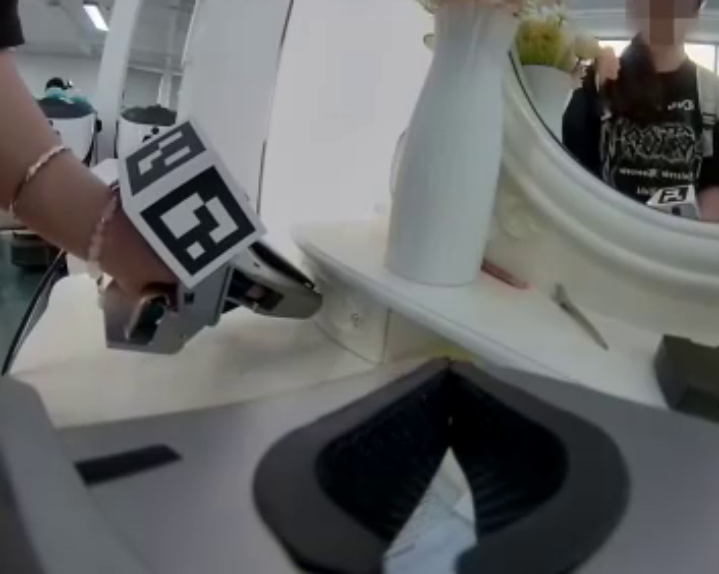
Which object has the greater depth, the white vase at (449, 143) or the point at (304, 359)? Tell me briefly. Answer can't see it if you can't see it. The point at (304, 359).
